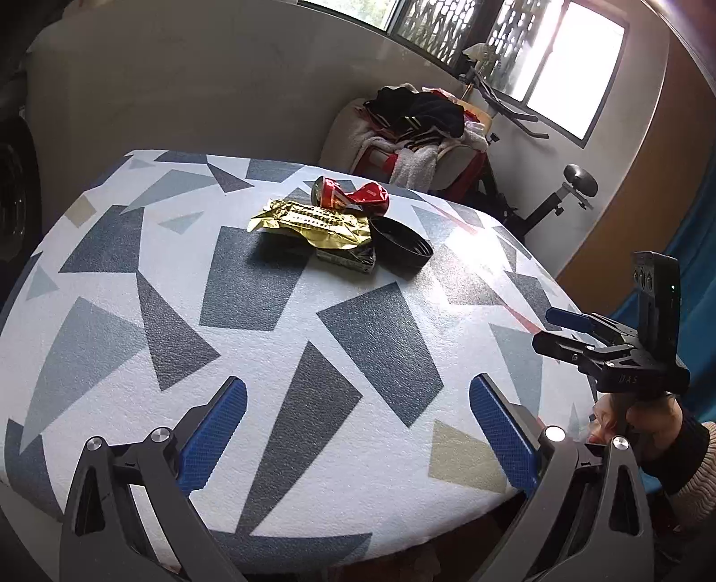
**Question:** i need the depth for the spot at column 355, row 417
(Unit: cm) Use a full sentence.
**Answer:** The depth of the spot at column 355, row 417 is 18.8 centimetres.

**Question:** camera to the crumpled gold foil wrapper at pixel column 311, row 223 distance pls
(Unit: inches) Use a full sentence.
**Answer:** The crumpled gold foil wrapper at pixel column 311, row 223 lies at roughly 11.3 inches from the camera.

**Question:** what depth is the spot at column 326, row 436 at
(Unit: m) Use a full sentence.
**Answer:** Seen from the camera, the spot at column 326, row 436 lies at a depth of 0.171 metres.

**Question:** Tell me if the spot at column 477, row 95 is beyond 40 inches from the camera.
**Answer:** yes

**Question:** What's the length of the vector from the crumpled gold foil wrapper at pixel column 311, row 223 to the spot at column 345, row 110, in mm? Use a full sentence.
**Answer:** The spot at column 345, row 110 lies at a distance from the crumpled gold foil wrapper at pixel column 311, row 223 of about 1073 millimetres.

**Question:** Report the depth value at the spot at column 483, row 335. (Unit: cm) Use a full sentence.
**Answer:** Relative to the camera, the spot at column 483, row 335 sits at a depth of 29.9 centimetres.

